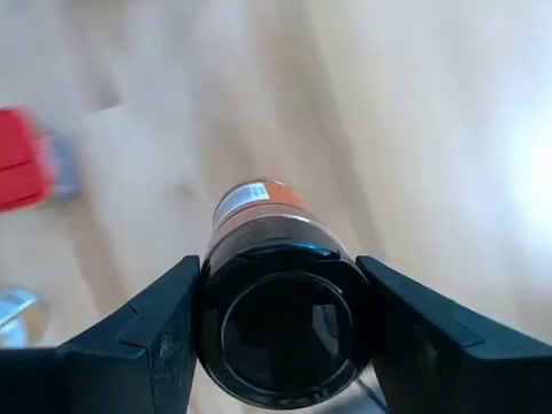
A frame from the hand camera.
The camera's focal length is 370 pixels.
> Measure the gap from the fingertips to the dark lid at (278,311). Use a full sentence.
The gap from the gripper tips to the dark lid at (278,311) is around 2.6 cm.
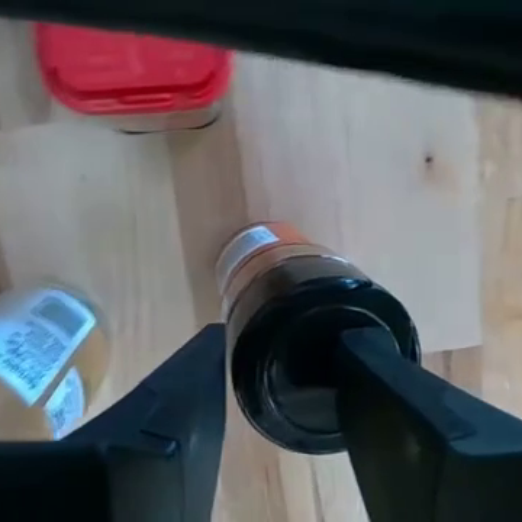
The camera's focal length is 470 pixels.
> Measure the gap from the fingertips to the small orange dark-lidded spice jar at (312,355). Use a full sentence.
The gap from the gripper tips to the small orange dark-lidded spice jar at (312,355) is around 0.9 cm.
